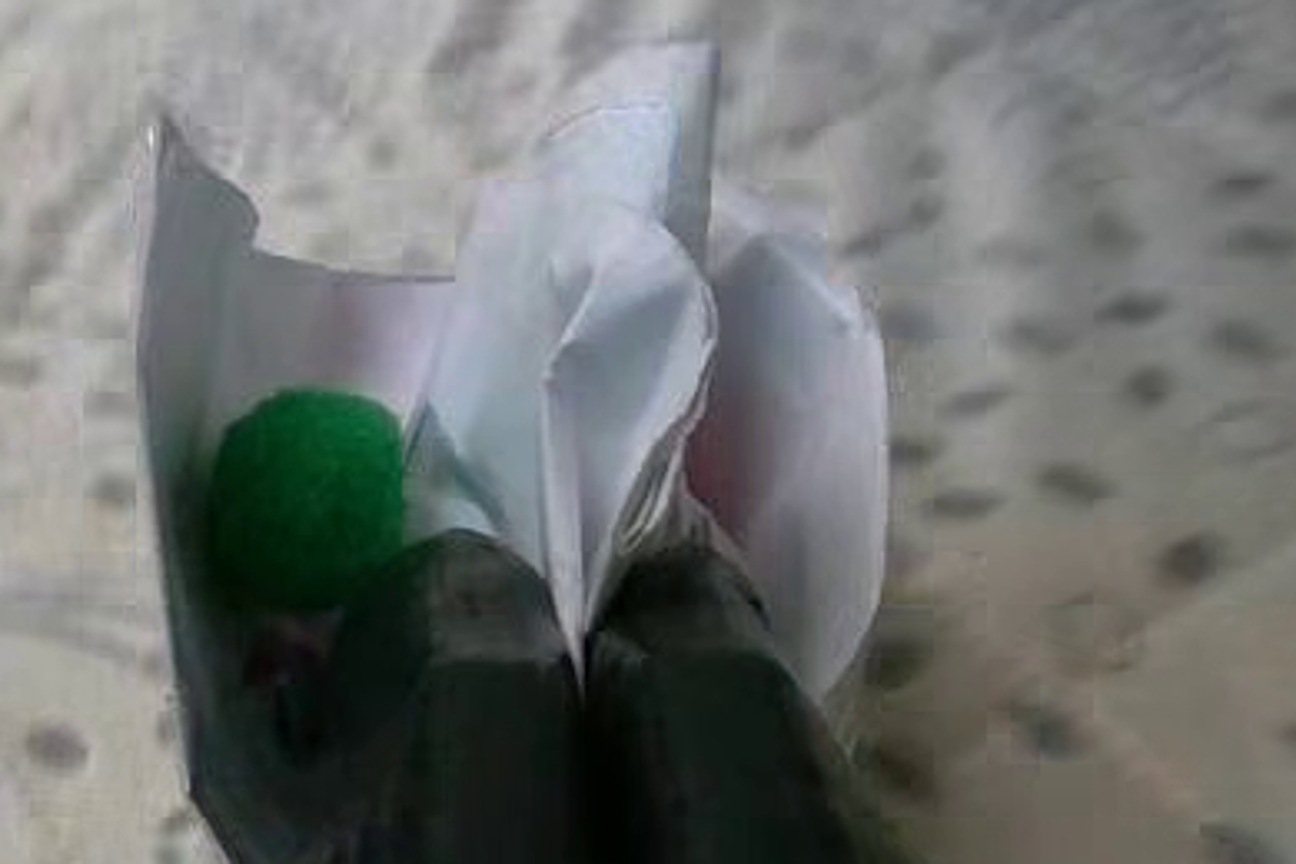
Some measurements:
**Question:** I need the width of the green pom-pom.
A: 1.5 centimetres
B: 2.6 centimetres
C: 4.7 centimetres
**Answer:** A

